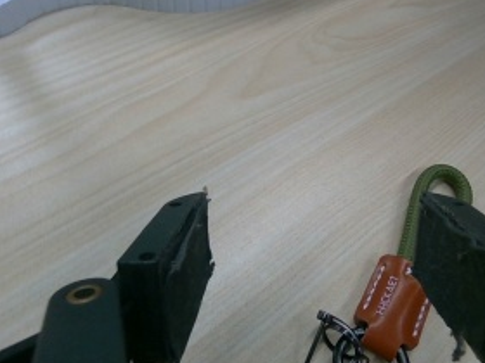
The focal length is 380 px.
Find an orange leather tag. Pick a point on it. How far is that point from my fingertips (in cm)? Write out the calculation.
Where the fingertips would meet: pixel (314, 216), depth ~ 11.4 cm
Orange leather tag: pixel (394, 308), depth ~ 13.9 cm
Ahead = object depth - fingertip depth = 13.9 - 11.4 = 2.5 cm
Right of the fingertips ~ 3.2 cm
Down from the fingertips ~ 3.6 cm
Distance = sqrt(ahead**2 + right**2 + down**2) = sqrt(2.5**2 + 3.2**2 + 3.6**2) = 5.4 cm
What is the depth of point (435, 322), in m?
0.150
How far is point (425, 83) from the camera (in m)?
0.237
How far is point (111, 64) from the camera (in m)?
0.208
